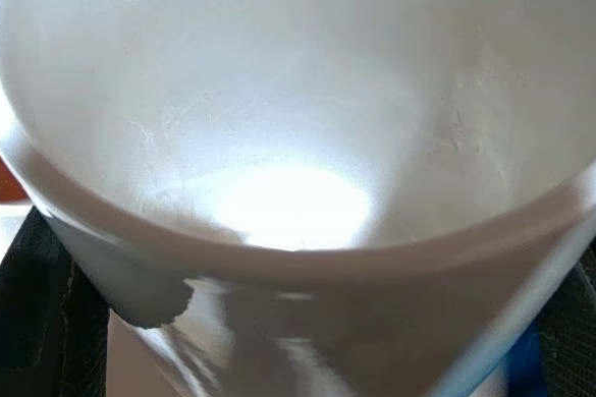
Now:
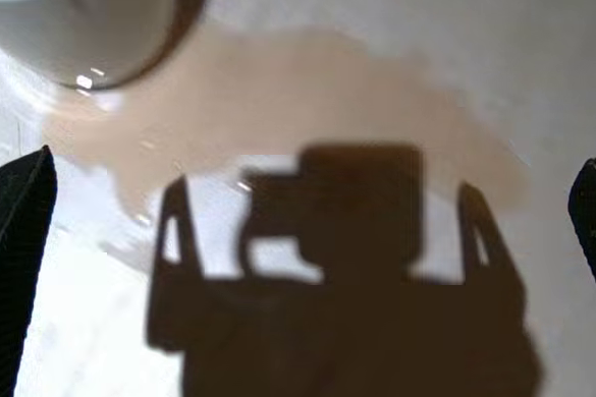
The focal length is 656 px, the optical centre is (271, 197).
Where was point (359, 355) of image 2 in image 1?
out of view
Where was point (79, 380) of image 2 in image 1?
out of view
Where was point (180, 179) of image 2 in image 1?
out of view
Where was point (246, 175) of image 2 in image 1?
out of view
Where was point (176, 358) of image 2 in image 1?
out of view
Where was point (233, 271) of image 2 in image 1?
out of view
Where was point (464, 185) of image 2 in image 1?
out of view
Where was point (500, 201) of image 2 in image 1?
out of view
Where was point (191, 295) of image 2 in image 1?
out of view
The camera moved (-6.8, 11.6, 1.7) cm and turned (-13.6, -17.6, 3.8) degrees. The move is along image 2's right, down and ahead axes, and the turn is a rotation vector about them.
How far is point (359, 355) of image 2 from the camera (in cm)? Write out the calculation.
Match in image 1: out of view, so can't triangulate
Estimated depth ≈ 25.2 cm
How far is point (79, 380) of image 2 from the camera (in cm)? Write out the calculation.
Match in image 1: out of view, so can't triangulate
Estimated depth ≈ 24.7 cm
